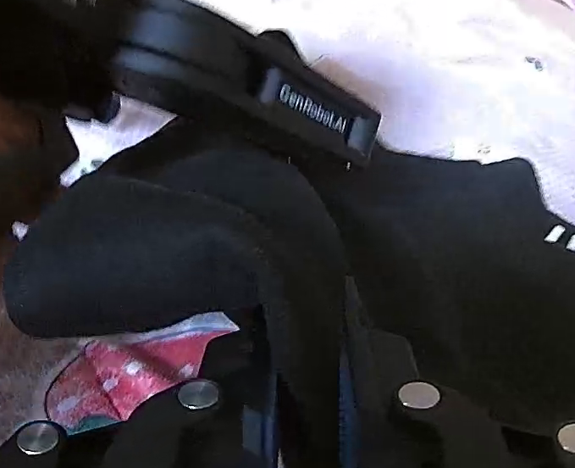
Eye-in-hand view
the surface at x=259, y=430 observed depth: 8.1 centimeters
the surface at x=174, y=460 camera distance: 6.9 centimeters
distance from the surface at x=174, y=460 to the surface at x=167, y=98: 7.8 centimeters
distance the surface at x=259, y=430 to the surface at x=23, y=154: 8.3 centimeters
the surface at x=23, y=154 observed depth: 11.2 centimeters
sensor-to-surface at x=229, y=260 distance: 10.9 centimeters
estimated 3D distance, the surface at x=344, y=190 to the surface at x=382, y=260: 4.5 centimeters
